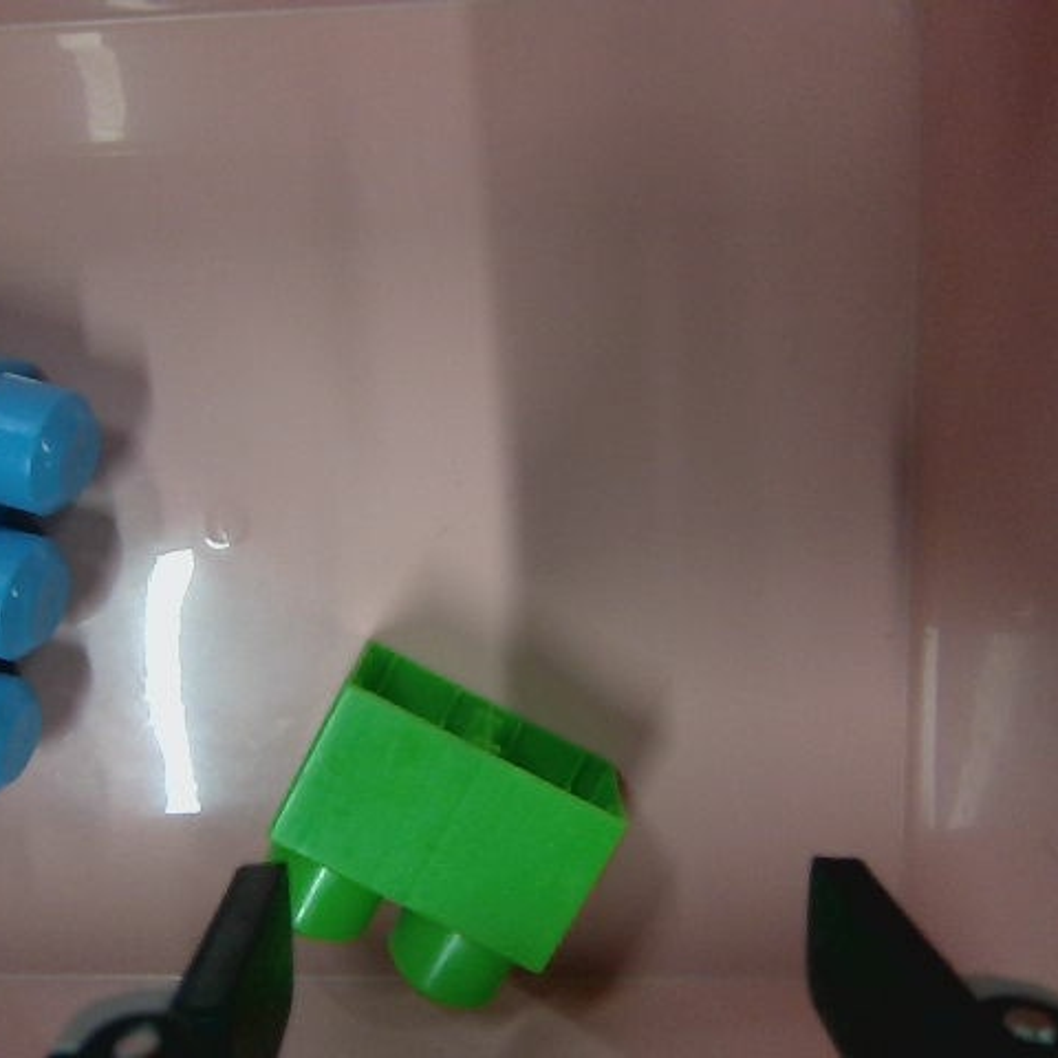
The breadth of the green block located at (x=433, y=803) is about 6.3 centimeters.
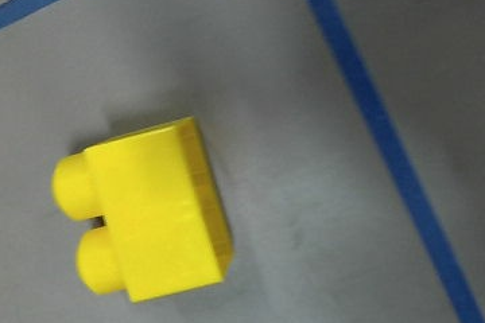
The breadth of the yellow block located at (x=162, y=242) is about 5.4 centimeters.
